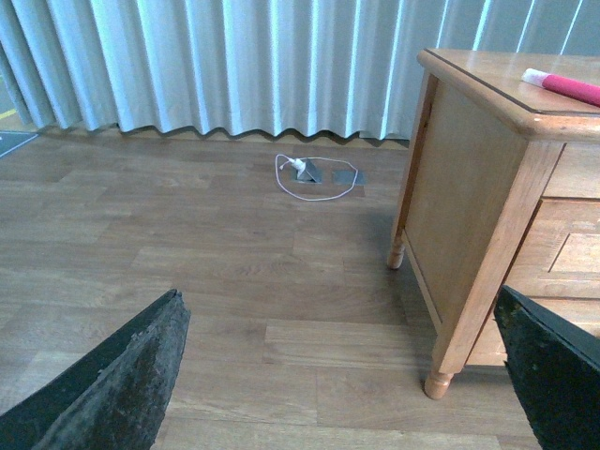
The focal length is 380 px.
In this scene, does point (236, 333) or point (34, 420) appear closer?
point (34, 420)

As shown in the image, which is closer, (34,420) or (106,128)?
(34,420)

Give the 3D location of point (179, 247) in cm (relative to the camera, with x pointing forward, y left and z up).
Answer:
(102.6, 33.1, -4.9)

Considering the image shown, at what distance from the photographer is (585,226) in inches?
17.38

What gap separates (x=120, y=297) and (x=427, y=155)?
74.4cm

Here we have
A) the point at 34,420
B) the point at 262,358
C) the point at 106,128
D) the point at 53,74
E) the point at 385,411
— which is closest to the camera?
the point at 34,420

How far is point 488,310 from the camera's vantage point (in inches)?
20.32

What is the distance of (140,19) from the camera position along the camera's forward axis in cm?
139.5

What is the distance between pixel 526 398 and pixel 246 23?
1606 millimetres

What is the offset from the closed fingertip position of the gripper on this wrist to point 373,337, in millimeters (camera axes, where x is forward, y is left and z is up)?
(680, -144, -207)

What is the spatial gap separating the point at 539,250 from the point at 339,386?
1.343ft

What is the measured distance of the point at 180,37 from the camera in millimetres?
1463

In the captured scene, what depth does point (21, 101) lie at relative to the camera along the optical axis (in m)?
1.633

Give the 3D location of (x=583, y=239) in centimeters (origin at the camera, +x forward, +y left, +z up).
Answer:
(45.3, -34.7, -1.1)

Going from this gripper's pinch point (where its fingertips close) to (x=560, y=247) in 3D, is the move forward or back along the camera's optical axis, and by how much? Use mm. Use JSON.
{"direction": "forward", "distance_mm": 356}

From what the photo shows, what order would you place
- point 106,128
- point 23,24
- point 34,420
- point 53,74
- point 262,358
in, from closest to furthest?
1. point 34,420
2. point 262,358
3. point 23,24
4. point 53,74
5. point 106,128

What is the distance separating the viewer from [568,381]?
0.074 metres

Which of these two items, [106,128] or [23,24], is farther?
[106,128]

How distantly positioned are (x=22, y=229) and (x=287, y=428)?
38.14 inches

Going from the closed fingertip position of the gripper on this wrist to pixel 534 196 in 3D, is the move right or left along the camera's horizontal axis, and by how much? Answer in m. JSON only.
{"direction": "right", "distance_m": 0.251}

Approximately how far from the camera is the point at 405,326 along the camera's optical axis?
0.809 metres

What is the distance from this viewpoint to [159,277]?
0.923 metres

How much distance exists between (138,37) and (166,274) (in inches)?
41.84

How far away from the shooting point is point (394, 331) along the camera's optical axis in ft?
2.618

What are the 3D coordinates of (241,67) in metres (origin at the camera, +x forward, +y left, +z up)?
(1.538, 0.242, 0.671)

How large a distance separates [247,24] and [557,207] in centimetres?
136.5

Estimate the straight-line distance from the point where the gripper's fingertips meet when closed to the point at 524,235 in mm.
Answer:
433
